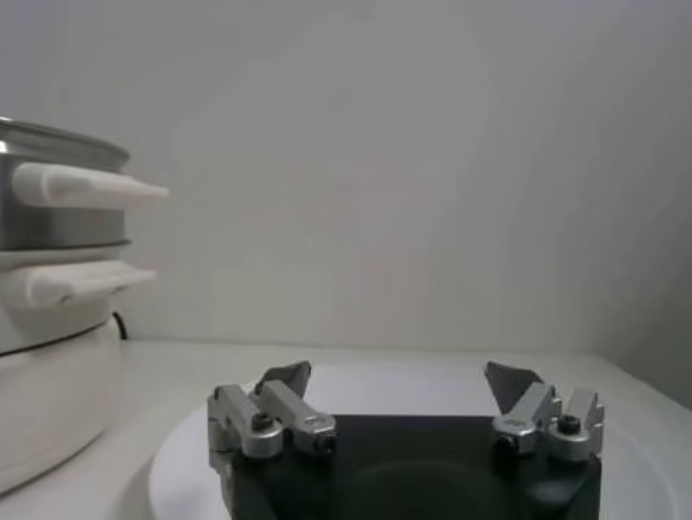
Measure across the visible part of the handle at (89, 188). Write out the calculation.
Actual size ≈ 2.5 cm
Edges: (88, 207), (91, 169)
Apparent size = √((91 - 88)² + (207 - 169)²) = 38 px
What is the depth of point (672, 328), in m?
0.638
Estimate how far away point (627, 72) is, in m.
0.593
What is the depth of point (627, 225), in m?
0.619
